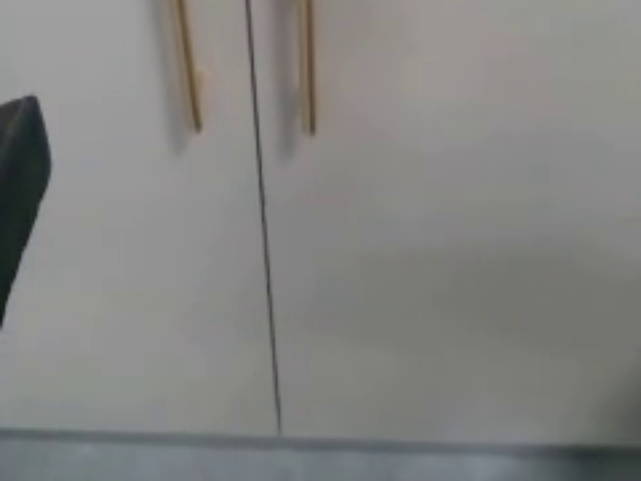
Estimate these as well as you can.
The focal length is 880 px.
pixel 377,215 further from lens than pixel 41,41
Yes.

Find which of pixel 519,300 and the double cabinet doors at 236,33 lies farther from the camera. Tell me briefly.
Pixel 519,300, I'd say.

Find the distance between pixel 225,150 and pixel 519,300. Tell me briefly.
Around 27.9 cm.

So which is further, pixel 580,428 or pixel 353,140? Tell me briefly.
That would be pixel 580,428.

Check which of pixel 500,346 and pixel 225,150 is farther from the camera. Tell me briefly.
The more distant is pixel 500,346.

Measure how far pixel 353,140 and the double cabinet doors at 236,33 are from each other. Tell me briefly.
Close to 11.5 cm.

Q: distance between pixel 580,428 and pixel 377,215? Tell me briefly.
I'd say 36.2 cm.

